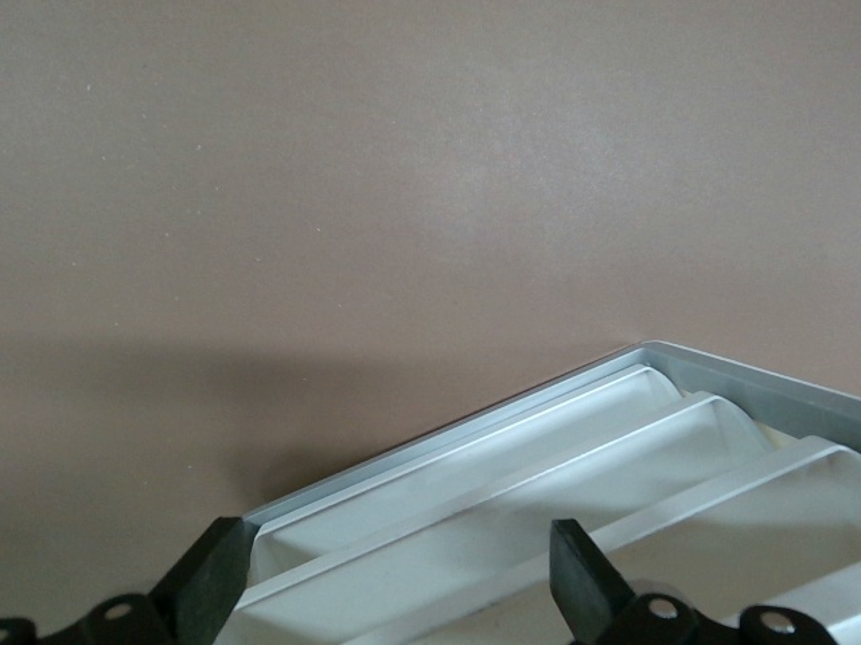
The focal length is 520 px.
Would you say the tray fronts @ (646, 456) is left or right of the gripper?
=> Right
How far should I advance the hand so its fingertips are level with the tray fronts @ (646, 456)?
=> About 2.8 in
